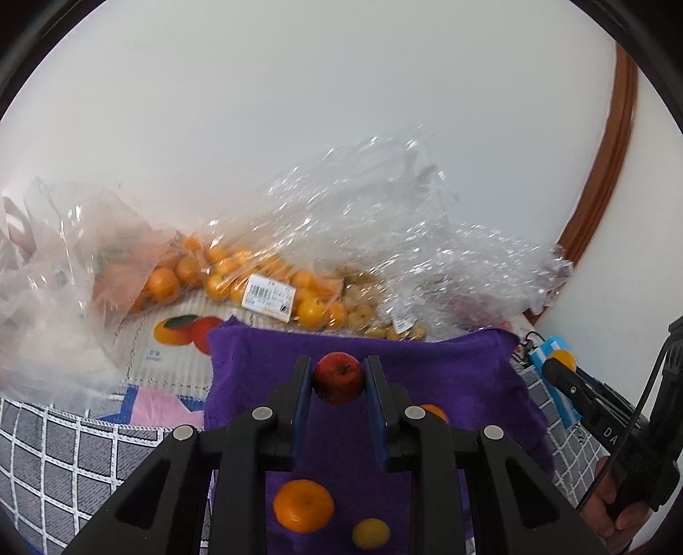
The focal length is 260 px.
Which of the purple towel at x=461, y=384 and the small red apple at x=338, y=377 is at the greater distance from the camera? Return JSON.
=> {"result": "purple towel"}
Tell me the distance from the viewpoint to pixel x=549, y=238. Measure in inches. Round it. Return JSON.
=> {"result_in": 18}
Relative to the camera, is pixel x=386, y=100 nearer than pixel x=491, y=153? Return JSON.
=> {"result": true}
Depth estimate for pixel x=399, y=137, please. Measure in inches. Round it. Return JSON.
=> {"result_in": 8}
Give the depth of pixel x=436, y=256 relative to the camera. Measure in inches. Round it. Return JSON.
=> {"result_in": 12}
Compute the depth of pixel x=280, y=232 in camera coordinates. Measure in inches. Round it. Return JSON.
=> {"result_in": 10}
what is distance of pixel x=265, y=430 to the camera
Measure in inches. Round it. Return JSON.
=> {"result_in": 3}
